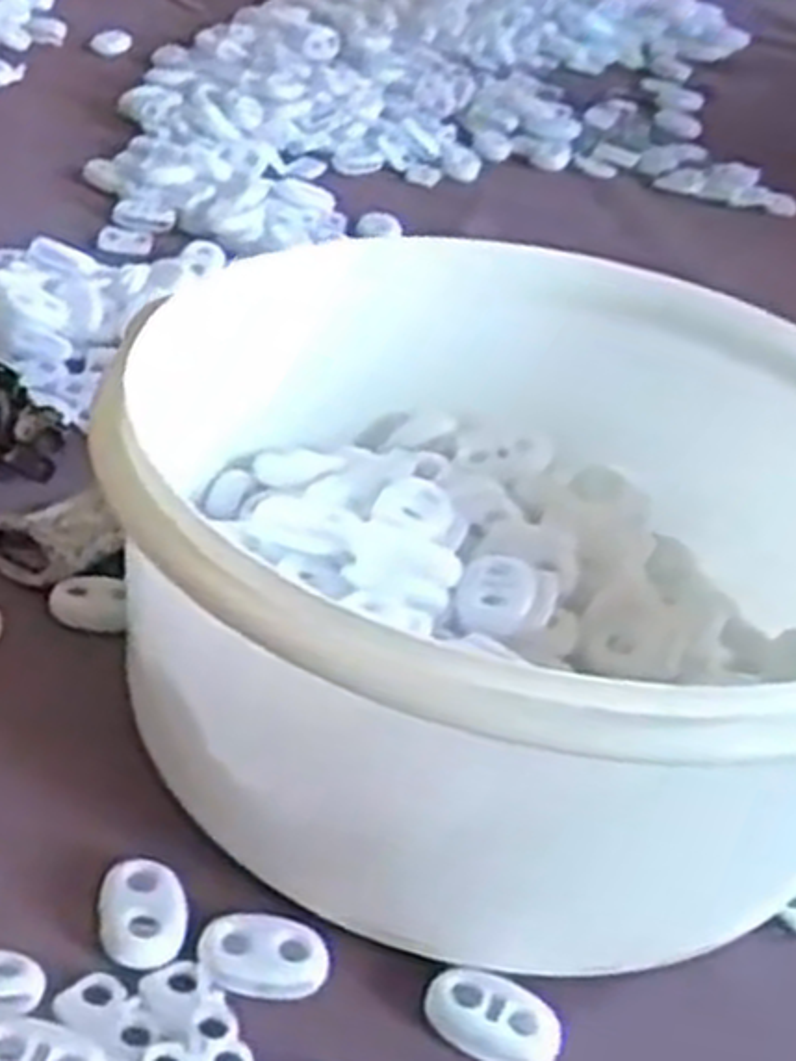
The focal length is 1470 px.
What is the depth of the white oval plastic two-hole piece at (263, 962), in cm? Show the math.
Opposite edges: (196, 948), (330, 965)
Real span: about 2.3 cm
Apparent span = sqrt((330 - 196)^2 + (965 - 948)^2) = 135 px
Distance from the camera = focal length * real span / apparent span = 1470 * 2.3 / 135 = 25.0 cm
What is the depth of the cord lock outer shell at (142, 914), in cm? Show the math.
Opposite edges: (142, 858), (142, 971)
Real span: about 2.0 cm
Apparent span = 971 - 858 = 113 px
Distance from the camera = focal length * real span / apparent span = 1470 * 2.0 / 113 = 26.0 cm
